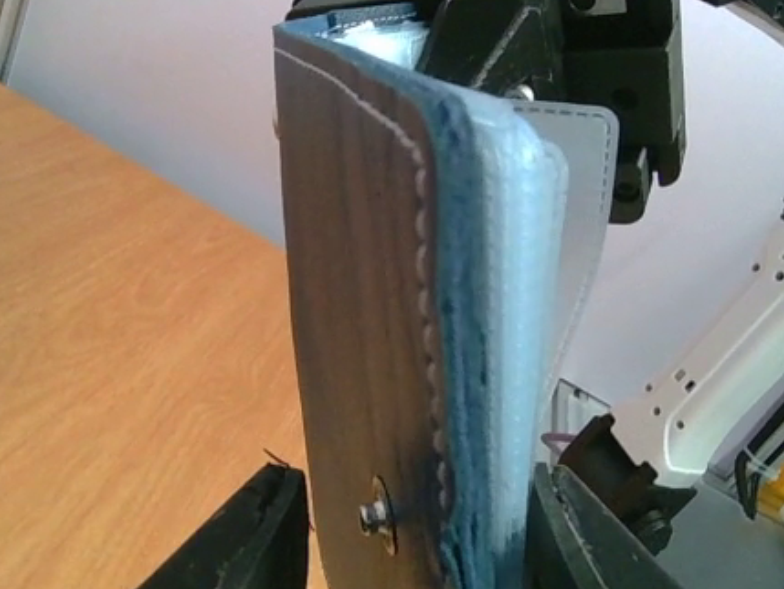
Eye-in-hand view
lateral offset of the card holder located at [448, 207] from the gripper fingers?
3mm right
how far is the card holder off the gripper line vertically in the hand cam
47mm up
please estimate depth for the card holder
About 65mm
